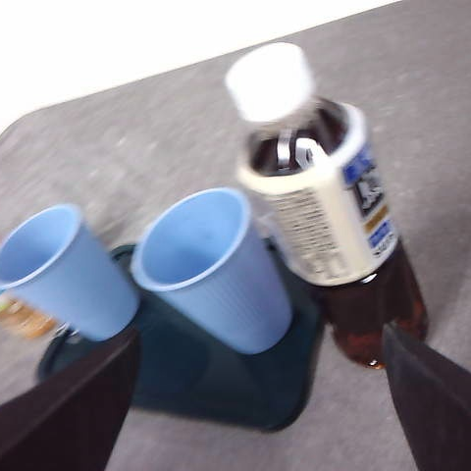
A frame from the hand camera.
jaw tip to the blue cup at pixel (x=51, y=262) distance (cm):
26
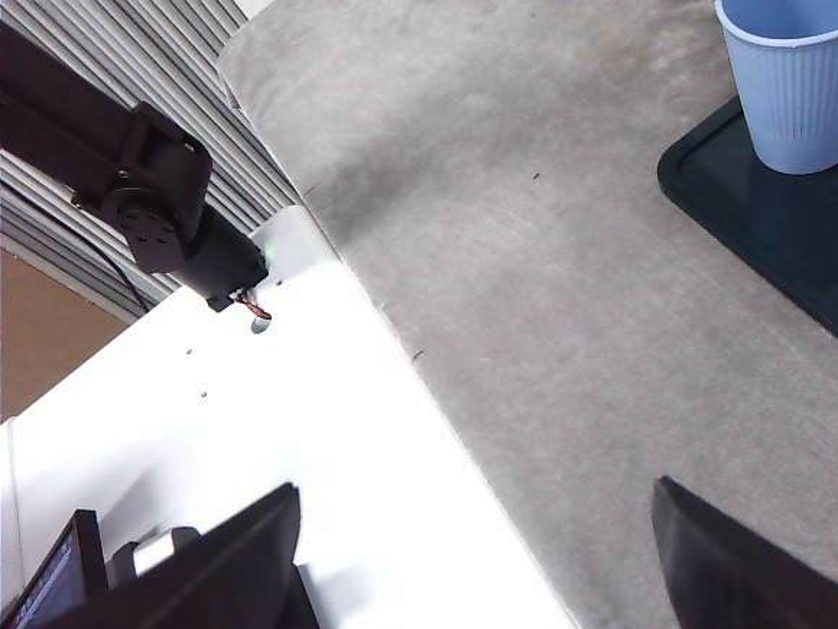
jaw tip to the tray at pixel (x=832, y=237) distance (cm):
32
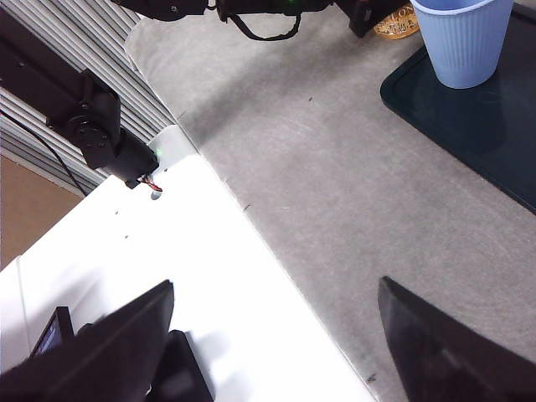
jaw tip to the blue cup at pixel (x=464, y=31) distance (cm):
29
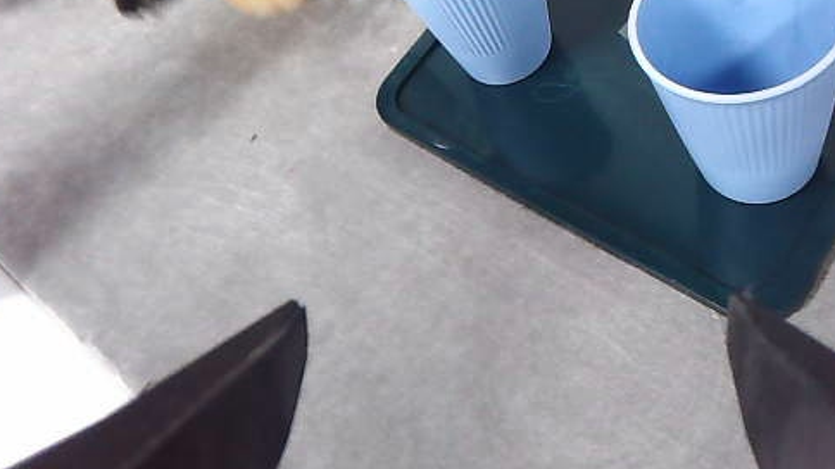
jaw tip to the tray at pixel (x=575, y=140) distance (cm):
30
